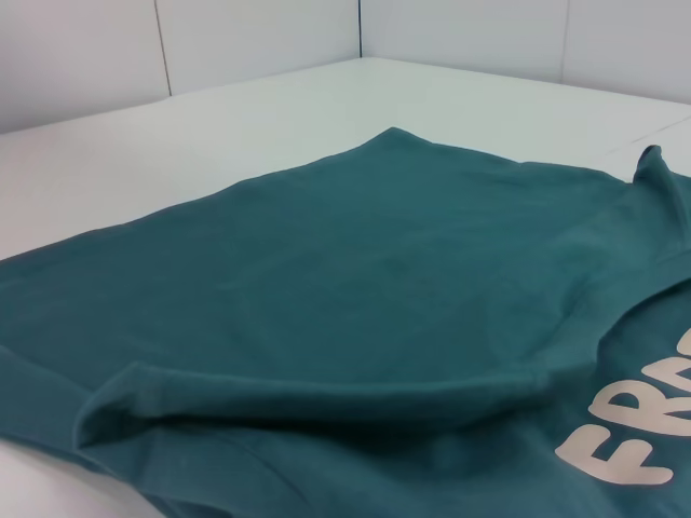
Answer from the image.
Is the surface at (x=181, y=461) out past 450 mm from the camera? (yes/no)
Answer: No.
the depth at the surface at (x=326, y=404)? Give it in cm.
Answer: 29.9 cm.
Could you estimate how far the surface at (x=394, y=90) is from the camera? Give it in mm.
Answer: 945 mm.
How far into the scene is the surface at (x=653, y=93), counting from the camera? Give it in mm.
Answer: 848 mm.
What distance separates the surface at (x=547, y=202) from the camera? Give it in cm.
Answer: 52.9 cm.
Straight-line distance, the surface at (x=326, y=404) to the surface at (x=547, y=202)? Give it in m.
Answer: 0.309 m.
